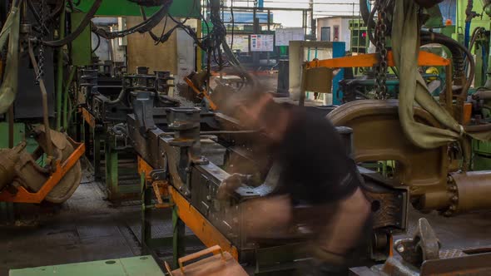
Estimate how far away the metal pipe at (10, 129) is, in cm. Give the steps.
Opposite edges: (10, 106), (11, 147)
Real size ≈ 27.7 cm
Size in the image = √((11 - 10)² + (147 - 106)²) = 41 px
Focal length ≈ 590 px
Distance = focal length × real size / size in the image = 590 × 27.7 / 41 = 398.6 cm
